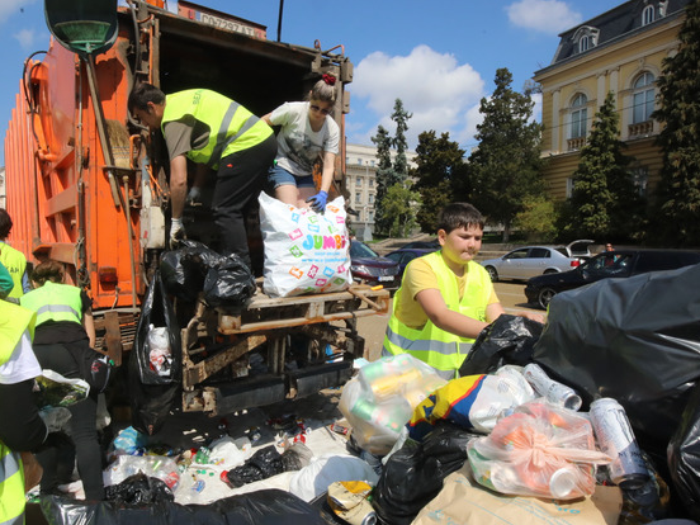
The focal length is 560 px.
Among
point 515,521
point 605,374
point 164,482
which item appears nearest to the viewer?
point 515,521

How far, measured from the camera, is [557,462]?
149 cm

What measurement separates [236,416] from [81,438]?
1621mm

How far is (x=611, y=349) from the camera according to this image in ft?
5.77

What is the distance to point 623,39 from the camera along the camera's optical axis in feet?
83.2

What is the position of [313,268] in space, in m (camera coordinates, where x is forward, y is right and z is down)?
(3.26, -0.22, 0.03)

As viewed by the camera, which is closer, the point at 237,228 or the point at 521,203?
the point at 237,228

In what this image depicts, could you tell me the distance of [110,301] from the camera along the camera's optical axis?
147 inches

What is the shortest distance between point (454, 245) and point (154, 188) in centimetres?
209

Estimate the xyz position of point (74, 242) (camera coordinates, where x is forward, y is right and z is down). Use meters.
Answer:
(4.09, -2.12, -0.15)

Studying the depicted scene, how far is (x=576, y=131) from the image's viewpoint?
91.3 ft

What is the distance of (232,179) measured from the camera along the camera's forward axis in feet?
11.7

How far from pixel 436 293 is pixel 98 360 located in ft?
5.82

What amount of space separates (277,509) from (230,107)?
2576mm

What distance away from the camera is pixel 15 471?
1448mm

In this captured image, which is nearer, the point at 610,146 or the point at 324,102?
the point at 324,102

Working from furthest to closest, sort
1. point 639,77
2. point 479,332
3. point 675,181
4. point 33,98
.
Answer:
point 639,77 > point 675,181 > point 33,98 > point 479,332

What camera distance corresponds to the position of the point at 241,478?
126 inches

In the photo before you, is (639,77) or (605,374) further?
(639,77)

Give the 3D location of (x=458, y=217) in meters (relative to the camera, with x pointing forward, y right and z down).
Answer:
(2.80, 0.52, -0.22)

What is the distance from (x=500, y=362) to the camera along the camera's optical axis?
227cm

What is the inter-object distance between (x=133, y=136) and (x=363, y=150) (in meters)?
67.1

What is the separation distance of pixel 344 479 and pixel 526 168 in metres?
25.8
